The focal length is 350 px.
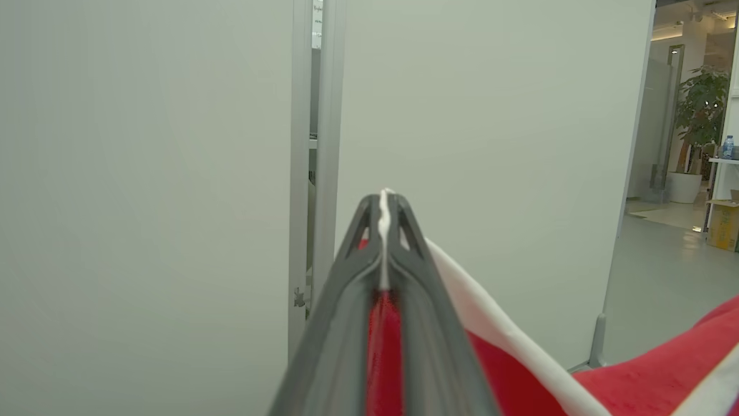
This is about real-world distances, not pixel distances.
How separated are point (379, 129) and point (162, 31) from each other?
0.36 metres

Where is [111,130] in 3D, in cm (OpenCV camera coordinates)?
(-34.4, -10.3, 45.5)

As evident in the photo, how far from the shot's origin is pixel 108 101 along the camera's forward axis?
0.45 meters

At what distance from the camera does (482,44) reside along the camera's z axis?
2.283 ft

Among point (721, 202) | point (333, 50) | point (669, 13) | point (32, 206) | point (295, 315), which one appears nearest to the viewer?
point (32, 206)

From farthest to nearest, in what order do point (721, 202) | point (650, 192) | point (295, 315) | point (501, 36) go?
point (650, 192)
point (721, 202)
point (501, 36)
point (295, 315)

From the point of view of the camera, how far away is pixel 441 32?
64.8 centimetres

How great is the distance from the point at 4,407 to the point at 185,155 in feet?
1.38

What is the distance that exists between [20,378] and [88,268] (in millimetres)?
173

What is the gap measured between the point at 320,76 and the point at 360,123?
0.10m

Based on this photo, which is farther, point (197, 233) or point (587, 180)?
point (587, 180)

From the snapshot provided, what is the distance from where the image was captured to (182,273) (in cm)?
53.3

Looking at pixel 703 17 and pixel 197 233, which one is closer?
pixel 197 233

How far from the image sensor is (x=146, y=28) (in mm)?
447

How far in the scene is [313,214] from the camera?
0.62 m

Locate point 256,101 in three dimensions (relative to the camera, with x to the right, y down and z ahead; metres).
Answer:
(-0.174, -0.166, 0.532)

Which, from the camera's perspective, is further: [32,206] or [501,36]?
[501,36]

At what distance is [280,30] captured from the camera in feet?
1.72

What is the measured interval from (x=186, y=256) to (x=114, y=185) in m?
0.14

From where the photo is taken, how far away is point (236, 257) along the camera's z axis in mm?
566

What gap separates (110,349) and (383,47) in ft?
2.10

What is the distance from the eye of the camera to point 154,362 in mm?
540

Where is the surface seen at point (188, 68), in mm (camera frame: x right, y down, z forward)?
(-256, -198, 480)
